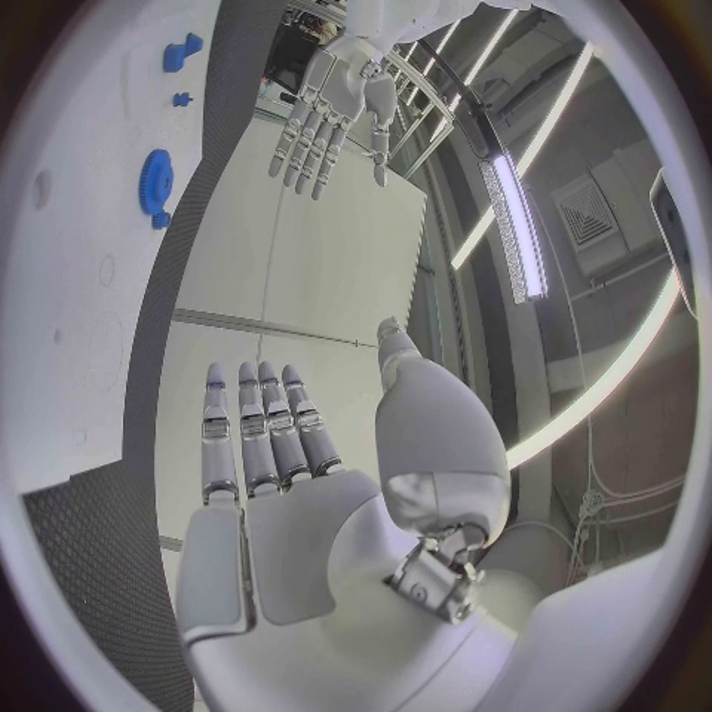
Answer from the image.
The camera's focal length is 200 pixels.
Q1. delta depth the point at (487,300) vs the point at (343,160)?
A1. 3.0 feet

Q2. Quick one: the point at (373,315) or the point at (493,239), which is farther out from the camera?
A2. the point at (493,239)

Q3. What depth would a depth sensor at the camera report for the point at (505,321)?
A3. 5.3 feet

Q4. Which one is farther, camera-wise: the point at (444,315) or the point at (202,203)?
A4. the point at (444,315)

